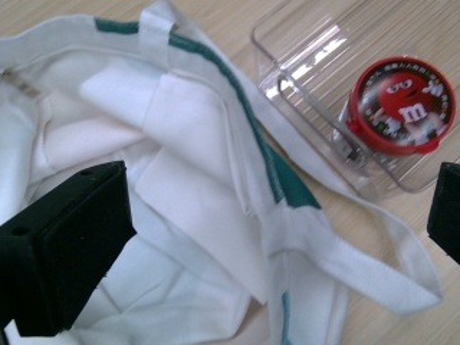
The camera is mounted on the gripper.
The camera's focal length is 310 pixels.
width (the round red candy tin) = 6.4 centimetres
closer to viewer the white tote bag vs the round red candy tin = the round red candy tin
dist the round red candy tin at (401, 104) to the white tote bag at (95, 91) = 23.1 centimetres
